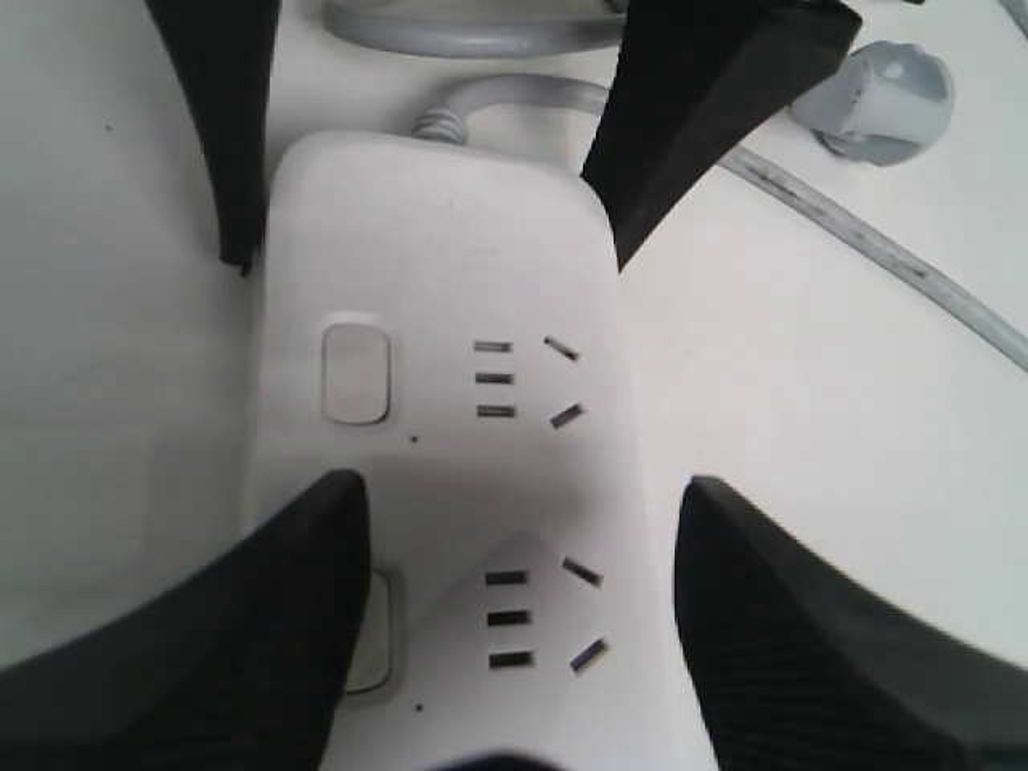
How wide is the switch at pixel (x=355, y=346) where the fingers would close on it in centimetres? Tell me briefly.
Around 1.1 centimeters across.
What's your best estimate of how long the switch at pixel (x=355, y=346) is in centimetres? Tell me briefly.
Maybe 1.9 centimeters.
